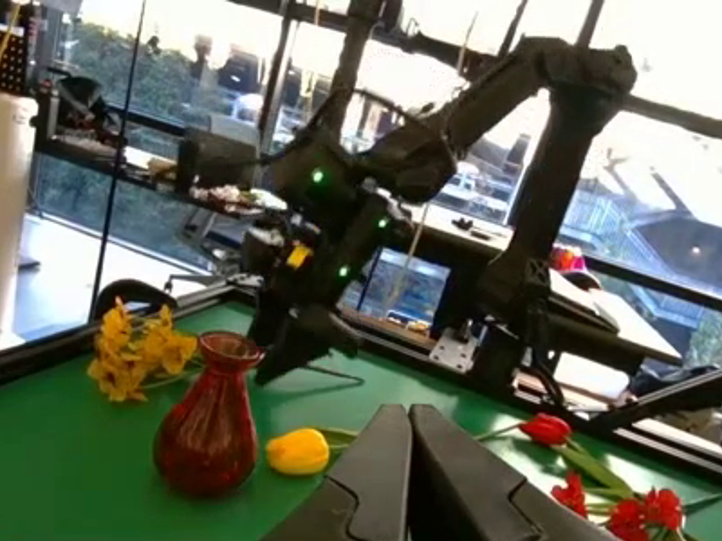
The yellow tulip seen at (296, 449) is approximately 32 millimetres in width.
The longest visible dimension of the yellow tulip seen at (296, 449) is 45 millimetres.
